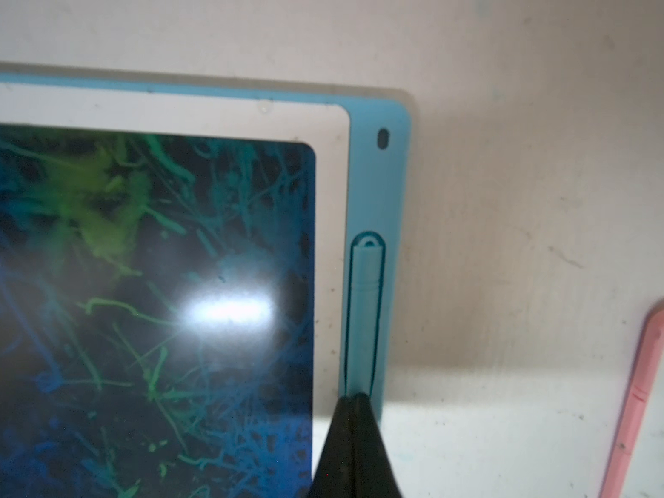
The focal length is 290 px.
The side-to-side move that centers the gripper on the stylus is 0.6 cm right.
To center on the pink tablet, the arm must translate right.
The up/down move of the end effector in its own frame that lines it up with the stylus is 3.3 cm up.
